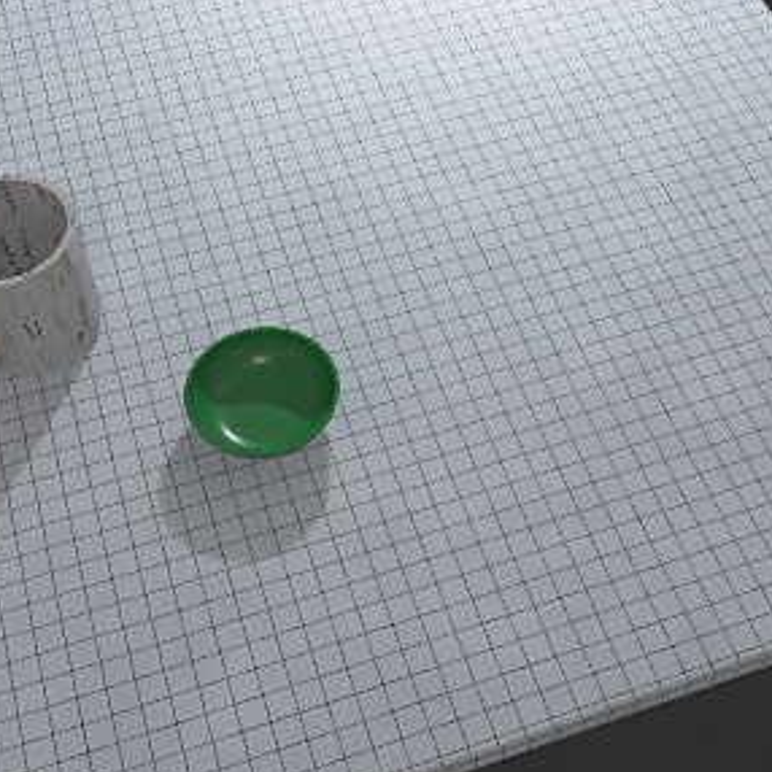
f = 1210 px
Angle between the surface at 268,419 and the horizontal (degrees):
0
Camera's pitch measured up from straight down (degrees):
34
